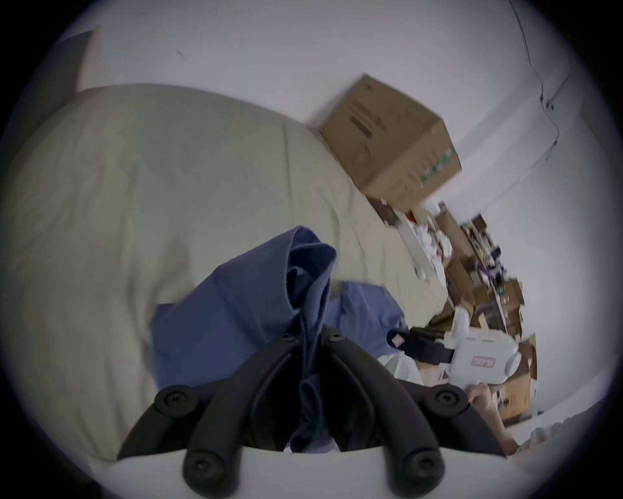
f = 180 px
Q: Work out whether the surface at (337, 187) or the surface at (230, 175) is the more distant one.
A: surface at (337, 187)
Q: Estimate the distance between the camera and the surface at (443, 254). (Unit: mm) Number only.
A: 1074
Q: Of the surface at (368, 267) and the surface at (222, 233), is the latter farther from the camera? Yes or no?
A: No.
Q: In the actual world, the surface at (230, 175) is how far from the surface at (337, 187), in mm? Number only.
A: 396
